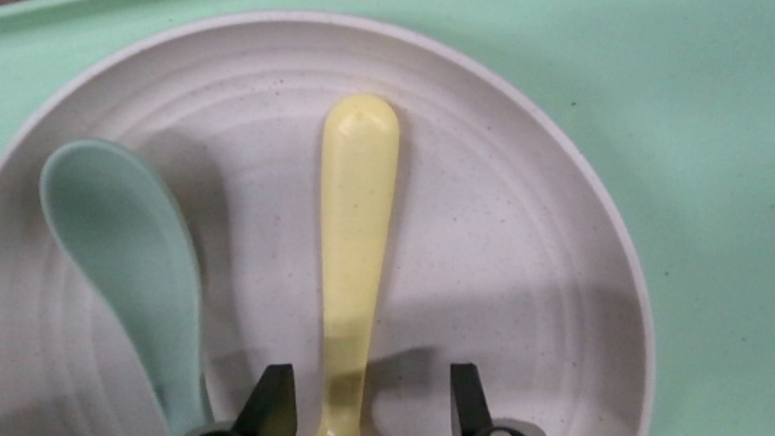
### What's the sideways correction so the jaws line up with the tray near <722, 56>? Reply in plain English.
Measured sideways from the fingers, the position of the tray near <722, 56> is 10.3 cm right.

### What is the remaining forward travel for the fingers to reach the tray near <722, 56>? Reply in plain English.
The forward offset of the tray near <722, 56> from the gripper's fingertips along the gripper's axis is 0.8 cm.

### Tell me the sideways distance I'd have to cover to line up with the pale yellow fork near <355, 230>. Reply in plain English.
The side offset from the fingertips to the pale yellow fork near <355, 230> works out to 0.5 cm left.

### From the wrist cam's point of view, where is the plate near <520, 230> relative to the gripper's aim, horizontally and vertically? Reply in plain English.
The end effector points straight at the plate near <520, 230> after shifting 4.5 cm right and 4.6 cm up.

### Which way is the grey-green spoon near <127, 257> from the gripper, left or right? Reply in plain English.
With respect to the fingers, the grey-green spoon near <127, 257> is located on the left.

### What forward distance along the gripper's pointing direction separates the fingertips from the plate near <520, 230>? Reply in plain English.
Measured along the approach axis, the fingertips are short of the plate near <520, 230> by 1.0 cm.

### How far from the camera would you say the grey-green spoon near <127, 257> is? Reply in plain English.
The distance between the lens and the grey-green spoon near <127, 257> is 15.8 cm.

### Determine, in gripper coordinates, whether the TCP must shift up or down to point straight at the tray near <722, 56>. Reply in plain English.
In the gripper's own frame, the vertical direction toward the tray near <722, 56> is up.

